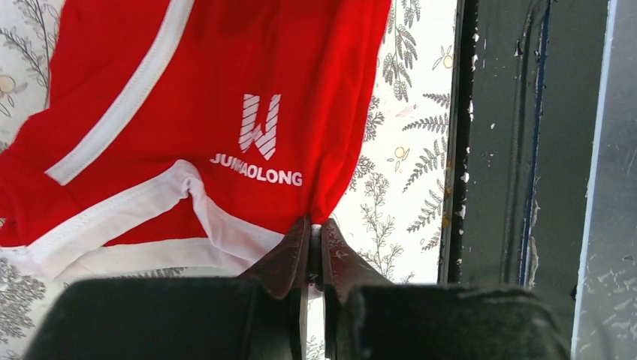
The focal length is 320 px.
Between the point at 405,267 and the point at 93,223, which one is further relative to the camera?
the point at 405,267

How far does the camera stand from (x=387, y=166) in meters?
0.223

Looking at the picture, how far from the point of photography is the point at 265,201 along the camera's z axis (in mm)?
157

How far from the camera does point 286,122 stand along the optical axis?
0.156 m

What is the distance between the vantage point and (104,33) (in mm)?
160

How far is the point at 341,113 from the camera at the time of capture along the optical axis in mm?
155

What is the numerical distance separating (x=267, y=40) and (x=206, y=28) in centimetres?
3.4

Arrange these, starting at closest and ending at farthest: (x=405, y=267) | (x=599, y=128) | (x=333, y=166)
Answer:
1. (x=333, y=166)
2. (x=405, y=267)
3. (x=599, y=128)

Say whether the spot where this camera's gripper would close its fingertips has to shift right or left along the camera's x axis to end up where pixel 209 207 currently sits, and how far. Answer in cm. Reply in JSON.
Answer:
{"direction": "left", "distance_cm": 5.4}

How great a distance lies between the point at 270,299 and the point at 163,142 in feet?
0.496

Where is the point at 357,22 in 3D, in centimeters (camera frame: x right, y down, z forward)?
(1.9, -7.9, 15.8)

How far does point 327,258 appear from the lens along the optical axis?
0.094m

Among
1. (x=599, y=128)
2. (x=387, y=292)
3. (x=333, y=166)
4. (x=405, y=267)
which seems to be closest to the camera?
(x=387, y=292)

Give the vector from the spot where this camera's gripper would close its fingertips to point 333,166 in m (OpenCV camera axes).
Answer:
(0.008, -0.027, 0.001)

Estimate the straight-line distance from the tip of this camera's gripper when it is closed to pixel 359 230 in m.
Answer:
0.080

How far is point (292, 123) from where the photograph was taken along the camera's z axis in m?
0.155

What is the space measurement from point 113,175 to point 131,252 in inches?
1.77

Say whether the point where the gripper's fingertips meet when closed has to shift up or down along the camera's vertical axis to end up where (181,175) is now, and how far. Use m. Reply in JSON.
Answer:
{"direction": "up", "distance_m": 0.023}

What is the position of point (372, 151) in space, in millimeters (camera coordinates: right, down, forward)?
(35, -21, 219)

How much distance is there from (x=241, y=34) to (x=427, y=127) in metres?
0.136

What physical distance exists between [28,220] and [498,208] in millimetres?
297

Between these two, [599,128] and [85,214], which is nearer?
[85,214]

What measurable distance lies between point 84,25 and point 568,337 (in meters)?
0.415

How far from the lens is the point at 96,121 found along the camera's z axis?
163mm

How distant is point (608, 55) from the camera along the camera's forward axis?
257 mm

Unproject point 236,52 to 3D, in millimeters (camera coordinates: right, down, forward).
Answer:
(-43, -68, 166)
